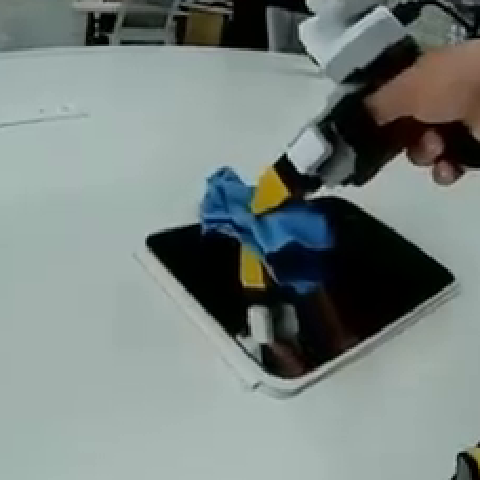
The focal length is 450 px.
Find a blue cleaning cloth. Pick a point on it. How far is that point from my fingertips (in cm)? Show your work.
Where the fingertips would meet: at (191, 460), depth ≈ 12.4 cm
Blue cleaning cloth: at (293, 226), depth ≈ 34.5 cm
Forward = object depth − fingertip depth = 34.5 − 12.4 = 22.1 cm
Right of the fingertips ≈ 7.7 cm
Down from the fingertips ≈ -9.9 cm
Straight-line distance = √(forward² + right² + down²) = √(22.1² + 7.7² + (-9.9)²) = 25.4 cm
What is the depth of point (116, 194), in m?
0.42
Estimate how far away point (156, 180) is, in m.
0.46
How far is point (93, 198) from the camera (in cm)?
40.9
